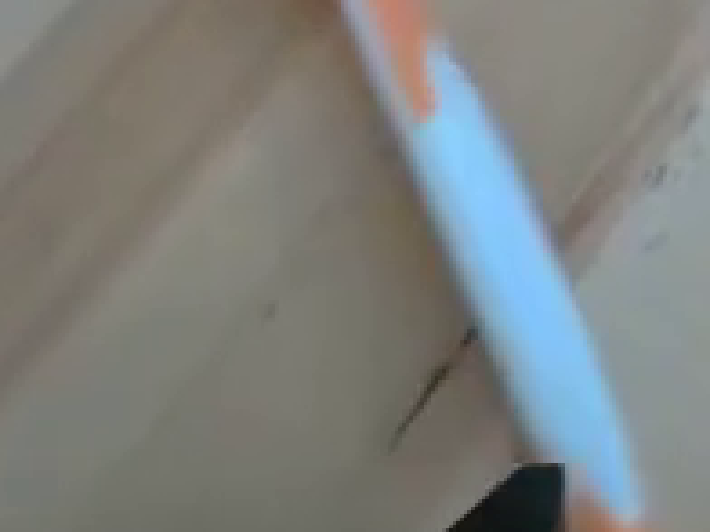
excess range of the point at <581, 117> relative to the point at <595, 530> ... 1 inch.
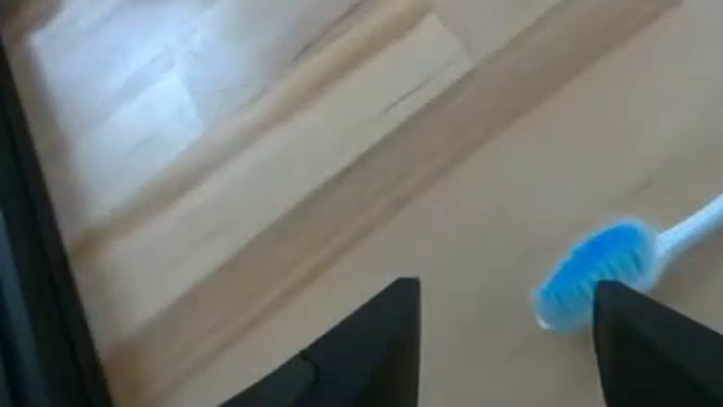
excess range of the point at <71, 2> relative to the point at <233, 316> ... 3 inches.
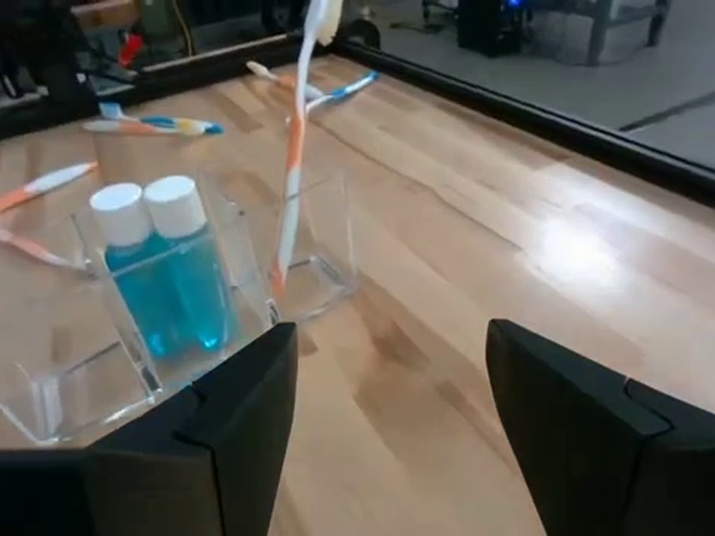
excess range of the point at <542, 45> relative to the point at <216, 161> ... 113 inches.
